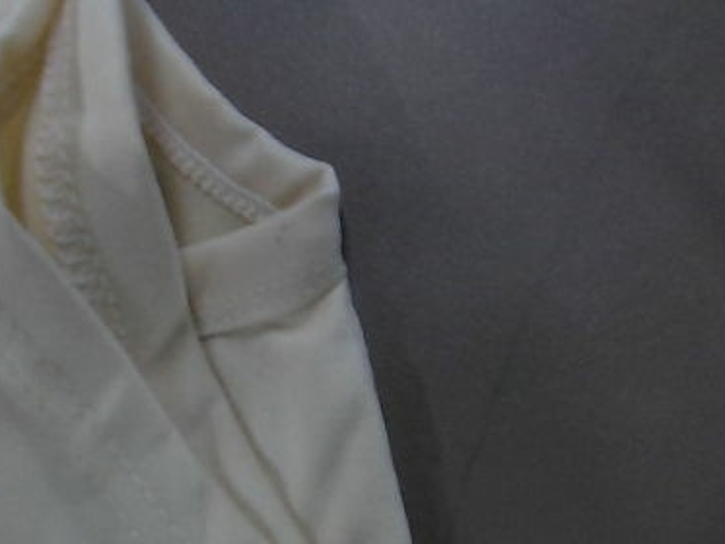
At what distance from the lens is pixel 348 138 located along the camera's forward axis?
0.570 feet

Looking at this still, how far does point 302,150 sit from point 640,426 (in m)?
0.080

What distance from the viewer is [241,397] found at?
165 mm

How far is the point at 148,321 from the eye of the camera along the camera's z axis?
16.7 centimetres

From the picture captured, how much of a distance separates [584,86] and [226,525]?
0.105 m

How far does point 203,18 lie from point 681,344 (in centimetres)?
11.0

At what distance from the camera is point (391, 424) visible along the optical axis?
16.5 centimetres

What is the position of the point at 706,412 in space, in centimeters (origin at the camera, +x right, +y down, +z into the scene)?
(6.0, 2.5, 16.2)

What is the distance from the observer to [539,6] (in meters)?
0.175

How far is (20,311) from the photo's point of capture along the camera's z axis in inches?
6.62

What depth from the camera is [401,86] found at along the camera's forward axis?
17.5 centimetres

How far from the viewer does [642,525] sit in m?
0.160

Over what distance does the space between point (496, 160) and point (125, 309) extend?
7.5cm

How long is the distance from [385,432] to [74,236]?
0.070 meters

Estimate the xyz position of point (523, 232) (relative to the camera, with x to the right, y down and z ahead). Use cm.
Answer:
(2.9, -0.7, 16.9)

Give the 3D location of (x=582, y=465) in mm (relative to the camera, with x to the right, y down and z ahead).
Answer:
(39, 34, 162)

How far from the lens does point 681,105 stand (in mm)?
171
